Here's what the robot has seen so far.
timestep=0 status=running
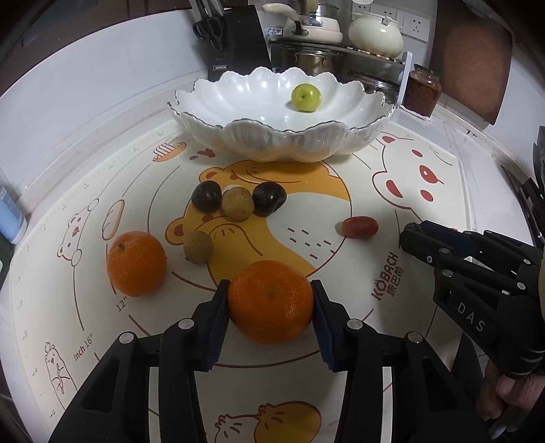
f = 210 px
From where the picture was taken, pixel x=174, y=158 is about 23.5 centimetres away.
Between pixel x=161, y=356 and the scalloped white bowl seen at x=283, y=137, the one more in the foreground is pixel x=161, y=356.
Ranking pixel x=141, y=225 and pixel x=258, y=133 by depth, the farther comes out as pixel x=141, y=225.
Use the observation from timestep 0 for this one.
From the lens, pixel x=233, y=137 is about 15.3 centimetres away.
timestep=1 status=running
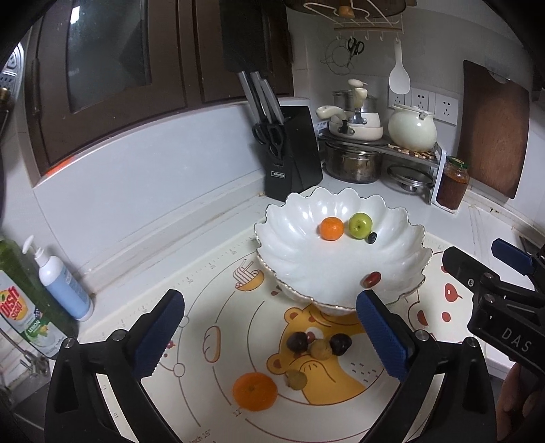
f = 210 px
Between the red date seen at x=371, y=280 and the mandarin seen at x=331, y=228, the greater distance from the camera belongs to the mandarin.
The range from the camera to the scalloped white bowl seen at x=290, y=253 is 36.1 centimetres.
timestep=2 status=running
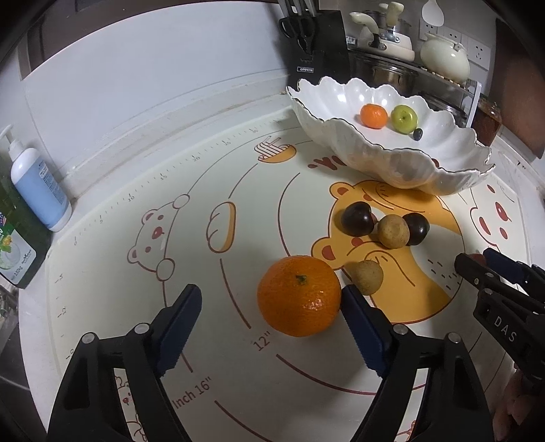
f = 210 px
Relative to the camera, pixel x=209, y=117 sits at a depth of 34.5 centimetres.
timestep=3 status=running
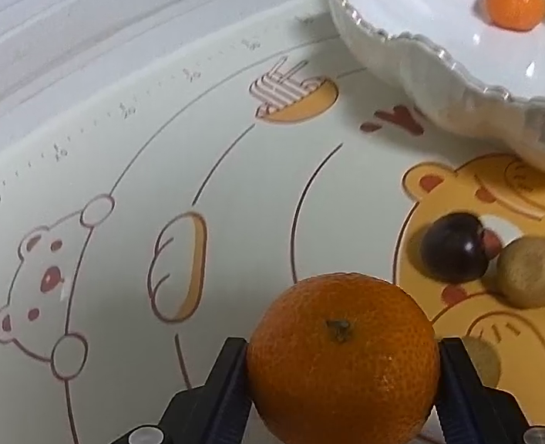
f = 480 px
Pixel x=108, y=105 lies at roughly 29.0 centimetres from the camera.
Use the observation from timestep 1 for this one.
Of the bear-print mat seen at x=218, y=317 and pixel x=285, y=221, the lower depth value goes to the bear-print mat seen at x=218, y=317.
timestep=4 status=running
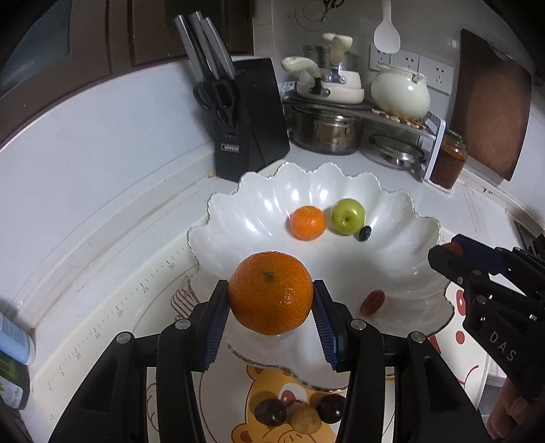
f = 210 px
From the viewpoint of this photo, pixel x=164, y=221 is 31.9 centimetres away.
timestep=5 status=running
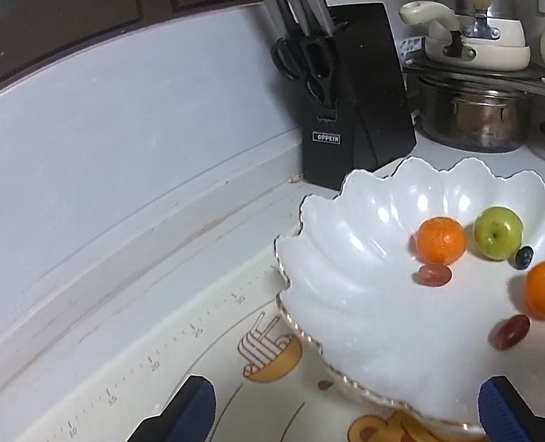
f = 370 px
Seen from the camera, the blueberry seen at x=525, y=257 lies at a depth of 26.3 centimetres.
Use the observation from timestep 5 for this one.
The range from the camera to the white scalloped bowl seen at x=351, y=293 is 29.0 centimetres.
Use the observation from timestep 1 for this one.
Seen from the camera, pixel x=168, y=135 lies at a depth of 34.2 centimetres.
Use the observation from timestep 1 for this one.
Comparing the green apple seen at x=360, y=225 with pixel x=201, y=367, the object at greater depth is the green apple seen at x=360, y=225.
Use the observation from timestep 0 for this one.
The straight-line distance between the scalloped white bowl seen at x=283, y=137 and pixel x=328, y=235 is 8.5 centimetres.
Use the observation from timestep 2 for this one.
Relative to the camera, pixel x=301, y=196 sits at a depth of 19.2 centimetres.
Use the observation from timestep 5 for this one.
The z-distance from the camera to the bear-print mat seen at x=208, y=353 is 28.6 centimetres.
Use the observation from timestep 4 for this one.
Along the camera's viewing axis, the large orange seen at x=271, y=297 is 9.1 centimetres out.
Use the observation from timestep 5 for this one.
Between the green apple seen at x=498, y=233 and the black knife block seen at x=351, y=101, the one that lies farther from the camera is the black knife block.
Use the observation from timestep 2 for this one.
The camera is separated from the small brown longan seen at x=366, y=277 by 12.0 centimetres.
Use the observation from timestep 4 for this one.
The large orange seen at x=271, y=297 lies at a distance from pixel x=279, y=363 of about 7.2 centimetres.
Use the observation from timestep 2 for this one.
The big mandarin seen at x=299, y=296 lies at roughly 9.8 centimetres from the camera.
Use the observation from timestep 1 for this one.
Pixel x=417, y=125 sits 41.1 centimetres from the camera.
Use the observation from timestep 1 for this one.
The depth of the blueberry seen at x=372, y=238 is 35.3 centimetres.
